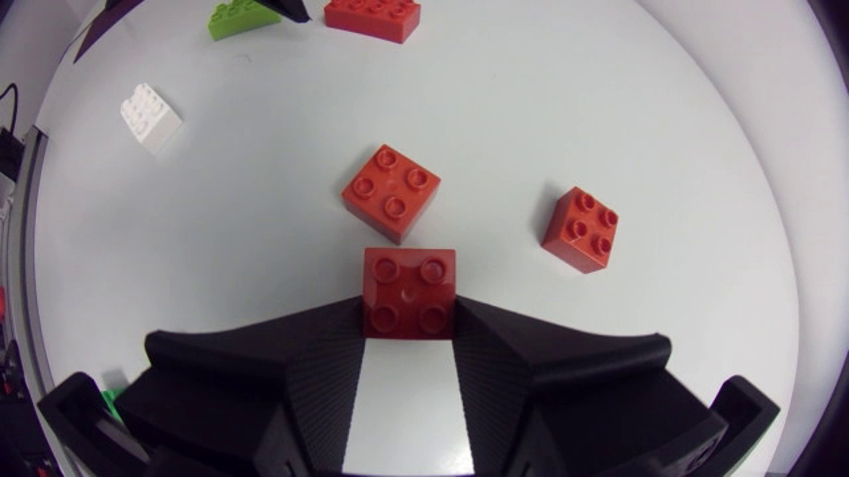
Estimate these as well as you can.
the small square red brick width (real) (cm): 3.2
